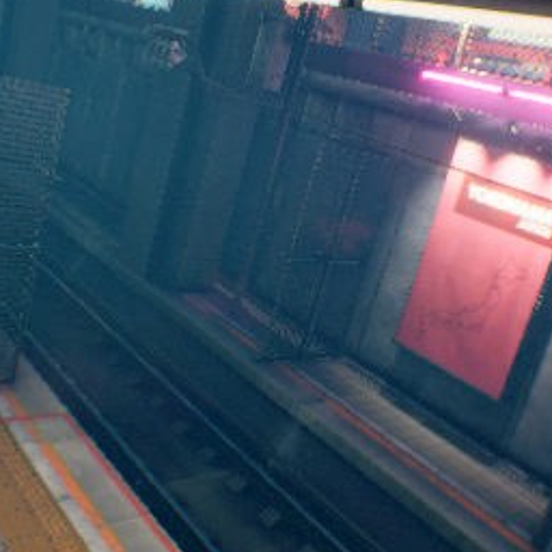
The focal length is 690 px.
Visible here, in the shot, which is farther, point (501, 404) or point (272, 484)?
point (501, 404)

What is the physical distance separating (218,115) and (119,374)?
21.8ft

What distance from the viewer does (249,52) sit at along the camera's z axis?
16.8 m

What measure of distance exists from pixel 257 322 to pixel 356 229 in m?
3.85

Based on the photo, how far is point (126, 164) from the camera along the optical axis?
24.6 m

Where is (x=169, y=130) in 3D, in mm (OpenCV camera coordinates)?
(-2692, -3732, 17547)

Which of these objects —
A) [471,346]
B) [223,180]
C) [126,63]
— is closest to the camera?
[471,346]

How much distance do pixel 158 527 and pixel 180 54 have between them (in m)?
8.85

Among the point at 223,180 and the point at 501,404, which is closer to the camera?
the point at 501,404

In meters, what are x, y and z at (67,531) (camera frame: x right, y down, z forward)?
(-2.53, 3.10, 8.56)

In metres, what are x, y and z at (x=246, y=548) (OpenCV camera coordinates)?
(-0.44, 4.31, 11.06)

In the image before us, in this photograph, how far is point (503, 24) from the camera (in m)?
3.82

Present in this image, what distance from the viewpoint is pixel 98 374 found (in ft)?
50.4

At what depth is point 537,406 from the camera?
12.9 meters

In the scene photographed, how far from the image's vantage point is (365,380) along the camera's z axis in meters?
15.7

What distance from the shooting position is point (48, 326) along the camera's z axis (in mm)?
17026

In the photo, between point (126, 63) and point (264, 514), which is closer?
point (264, 514)

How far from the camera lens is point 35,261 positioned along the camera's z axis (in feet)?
35.7

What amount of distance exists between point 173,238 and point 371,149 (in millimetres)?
5648

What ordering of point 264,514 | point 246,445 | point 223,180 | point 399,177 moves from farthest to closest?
point 223,180, point 399,177, point 246,445, point 264,514

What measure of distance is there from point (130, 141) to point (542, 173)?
16.1 meters

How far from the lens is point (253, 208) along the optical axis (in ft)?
63.2

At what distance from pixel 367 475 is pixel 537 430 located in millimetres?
3368
